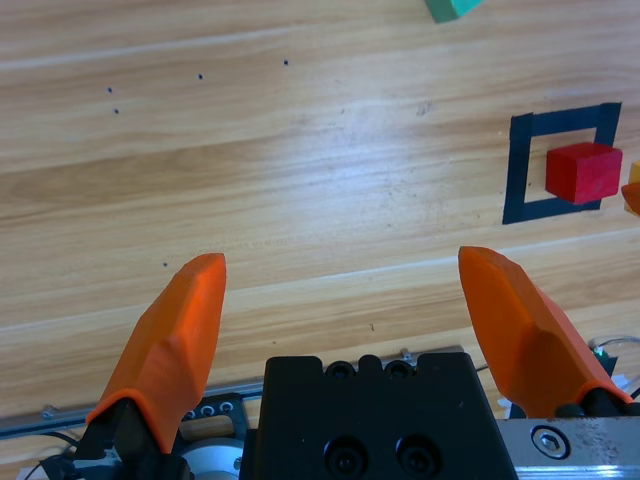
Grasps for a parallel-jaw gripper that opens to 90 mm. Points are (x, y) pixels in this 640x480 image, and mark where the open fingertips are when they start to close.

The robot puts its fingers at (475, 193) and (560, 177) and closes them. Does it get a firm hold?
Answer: No

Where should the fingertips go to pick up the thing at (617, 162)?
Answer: [[537, 206], [605, 122]]

